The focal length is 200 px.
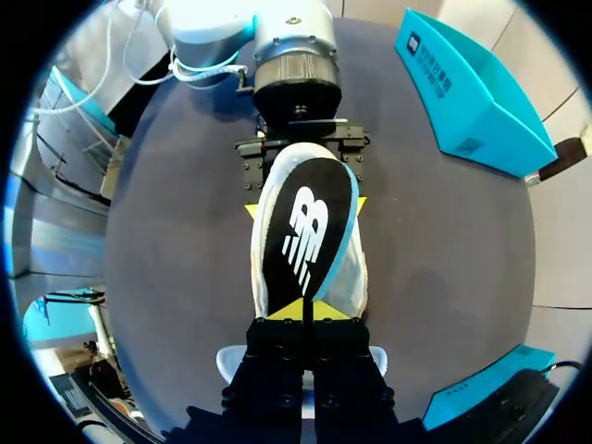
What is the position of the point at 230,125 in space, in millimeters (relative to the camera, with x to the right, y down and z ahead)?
(-125, -165, 265)

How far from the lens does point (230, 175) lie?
25.0 cm

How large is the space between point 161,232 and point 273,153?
211 mm

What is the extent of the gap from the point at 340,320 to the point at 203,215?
0.760 feet

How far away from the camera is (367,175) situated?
0.802 ft

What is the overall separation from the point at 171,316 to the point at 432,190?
0.43m

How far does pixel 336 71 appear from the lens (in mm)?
107

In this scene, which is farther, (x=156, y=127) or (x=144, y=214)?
(x=156, y=127)

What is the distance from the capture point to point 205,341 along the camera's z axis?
0.693 ft

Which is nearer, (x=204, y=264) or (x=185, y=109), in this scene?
(x=204, y=264)

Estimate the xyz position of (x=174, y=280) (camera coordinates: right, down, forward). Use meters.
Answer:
(-0.195, 0.077, 0.227)

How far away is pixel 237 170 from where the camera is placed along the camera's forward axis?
25.1cm

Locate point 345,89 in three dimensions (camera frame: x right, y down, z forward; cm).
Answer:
(6.4, -24.1, 27.3)

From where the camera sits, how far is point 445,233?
0.23 m

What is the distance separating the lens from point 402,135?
25.5cm

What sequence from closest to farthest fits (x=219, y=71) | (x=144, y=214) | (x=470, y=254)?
(x=219, y=71)
(x=470, y=254)
(x=144, y=214)

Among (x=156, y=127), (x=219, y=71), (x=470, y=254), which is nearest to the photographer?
(x=219, y=71)

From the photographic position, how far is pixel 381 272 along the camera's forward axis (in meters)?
0.22

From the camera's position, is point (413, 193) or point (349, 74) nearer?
point (413, 193)

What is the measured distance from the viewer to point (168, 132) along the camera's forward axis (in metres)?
0.27

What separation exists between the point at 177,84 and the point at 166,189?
316mm

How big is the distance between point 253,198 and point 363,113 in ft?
0.72

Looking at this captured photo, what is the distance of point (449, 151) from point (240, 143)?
30.5 cm
